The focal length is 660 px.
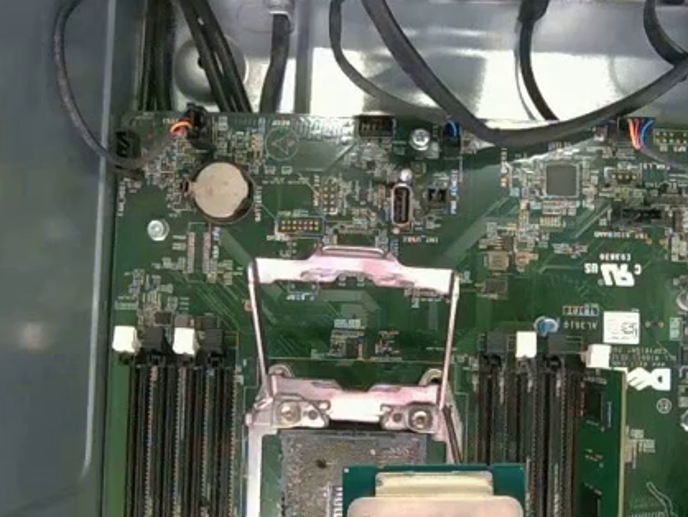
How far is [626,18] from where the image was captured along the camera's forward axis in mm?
253

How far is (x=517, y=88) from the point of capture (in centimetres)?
25.2

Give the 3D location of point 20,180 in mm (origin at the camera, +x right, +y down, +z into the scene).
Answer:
(-91, -22, 194)

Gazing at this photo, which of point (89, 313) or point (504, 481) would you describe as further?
point (89, 313)

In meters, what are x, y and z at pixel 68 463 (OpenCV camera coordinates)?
(-0.091, 0.068, 0.218)

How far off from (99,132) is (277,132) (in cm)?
6.2

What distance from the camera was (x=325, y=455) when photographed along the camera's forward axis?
22.5 cm

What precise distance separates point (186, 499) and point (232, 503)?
0.64 inches

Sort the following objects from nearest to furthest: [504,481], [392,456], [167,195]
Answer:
[504,481] → [392,456] → [167,195]

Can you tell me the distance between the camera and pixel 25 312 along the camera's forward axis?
7.71 inches

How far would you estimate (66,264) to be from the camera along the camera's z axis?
0.219 m

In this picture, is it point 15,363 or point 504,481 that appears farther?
point 15,363

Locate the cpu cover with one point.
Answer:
(354,274)

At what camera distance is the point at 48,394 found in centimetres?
20.8

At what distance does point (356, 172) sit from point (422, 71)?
0.055 metres

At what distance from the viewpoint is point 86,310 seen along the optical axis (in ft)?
0.759

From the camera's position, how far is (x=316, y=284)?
0.768 ft

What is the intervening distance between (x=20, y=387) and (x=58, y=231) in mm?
50
